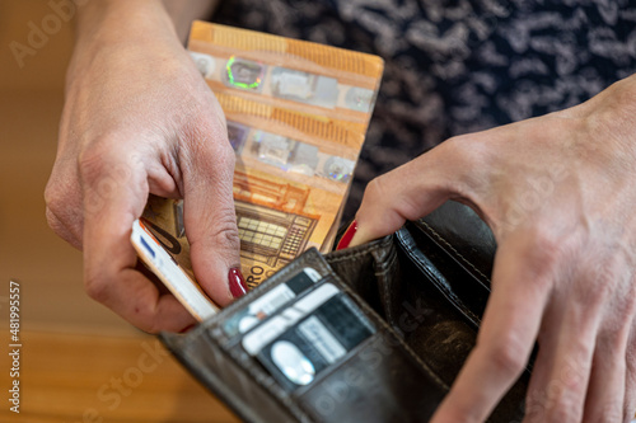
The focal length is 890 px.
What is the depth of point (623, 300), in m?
0.417
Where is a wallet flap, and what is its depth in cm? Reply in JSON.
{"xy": [333, 386], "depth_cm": 38.0}
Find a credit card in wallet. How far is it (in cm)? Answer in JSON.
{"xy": [313, 338], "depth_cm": 38.5}
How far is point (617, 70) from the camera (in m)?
0.559
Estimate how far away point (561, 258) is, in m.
0.400
